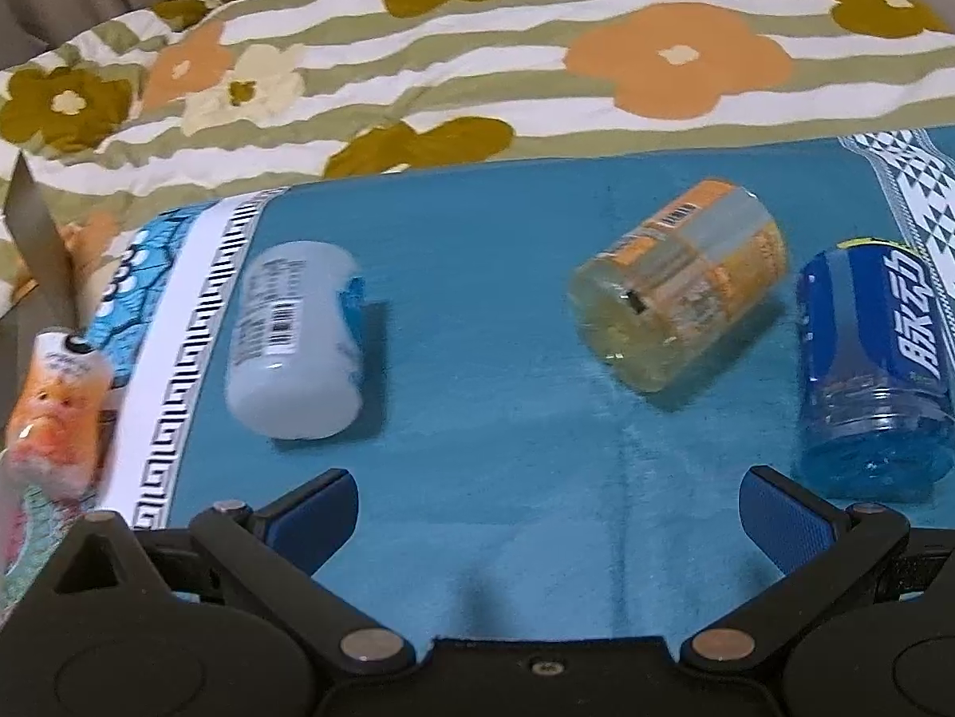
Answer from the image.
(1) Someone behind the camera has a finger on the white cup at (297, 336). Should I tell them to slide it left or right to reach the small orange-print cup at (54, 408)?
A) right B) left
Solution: B
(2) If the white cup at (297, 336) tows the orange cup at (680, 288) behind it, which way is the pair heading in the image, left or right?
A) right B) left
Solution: B
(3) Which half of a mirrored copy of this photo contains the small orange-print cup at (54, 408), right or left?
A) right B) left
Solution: A
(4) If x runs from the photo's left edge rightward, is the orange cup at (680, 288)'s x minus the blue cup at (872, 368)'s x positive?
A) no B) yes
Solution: A
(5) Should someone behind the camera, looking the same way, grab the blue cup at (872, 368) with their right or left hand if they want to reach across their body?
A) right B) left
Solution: B
